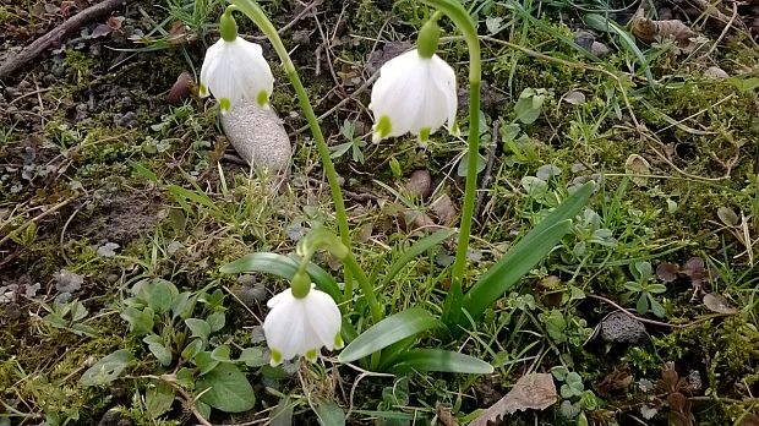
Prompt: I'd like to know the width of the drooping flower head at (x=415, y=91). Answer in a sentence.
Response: The drooping flower head at (x=415, y=91) measures 2.1 centimetres across.

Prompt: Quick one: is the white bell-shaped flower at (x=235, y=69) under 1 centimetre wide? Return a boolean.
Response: False

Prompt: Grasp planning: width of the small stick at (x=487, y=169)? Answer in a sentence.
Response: The width of the small stick at (x=487, y=169) is 0.3 centimetres.

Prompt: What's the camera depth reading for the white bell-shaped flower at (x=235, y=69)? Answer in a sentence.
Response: Measured from the camera, the white bell-shaped flower at (x=235, y=69) is 33.8 centimetres away.

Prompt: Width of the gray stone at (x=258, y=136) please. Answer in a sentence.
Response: The real-world width of the gray stone at (x=258, y=136) is close to 1.9 centimetres.

